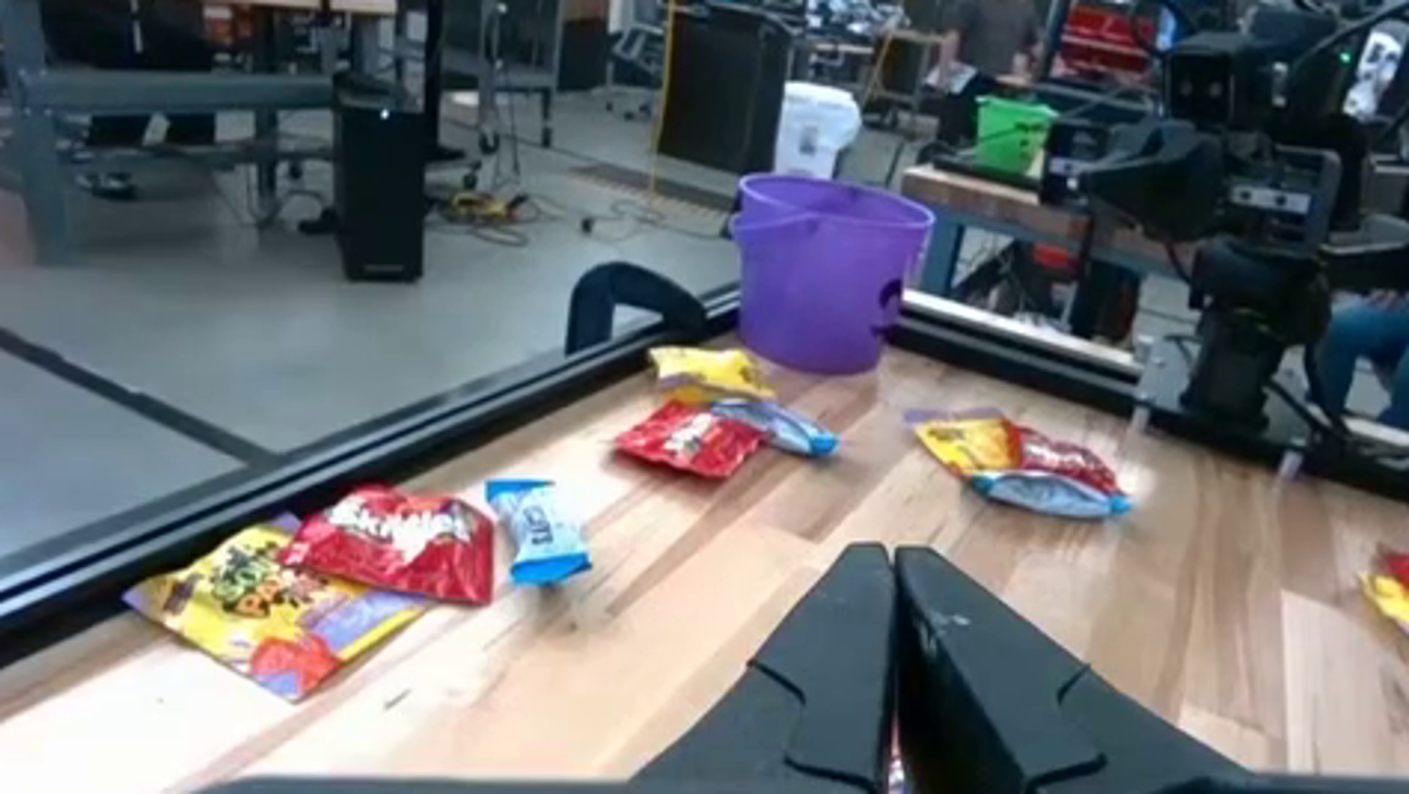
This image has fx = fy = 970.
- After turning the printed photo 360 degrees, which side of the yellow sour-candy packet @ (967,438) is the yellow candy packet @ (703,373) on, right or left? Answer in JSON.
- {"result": "left"}
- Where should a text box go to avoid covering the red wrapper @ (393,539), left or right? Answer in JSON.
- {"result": "right"}
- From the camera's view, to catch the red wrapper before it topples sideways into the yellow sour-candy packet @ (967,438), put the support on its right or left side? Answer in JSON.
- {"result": "right"}
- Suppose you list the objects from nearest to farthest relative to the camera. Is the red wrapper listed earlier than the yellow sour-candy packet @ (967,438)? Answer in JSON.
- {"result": "yes"}
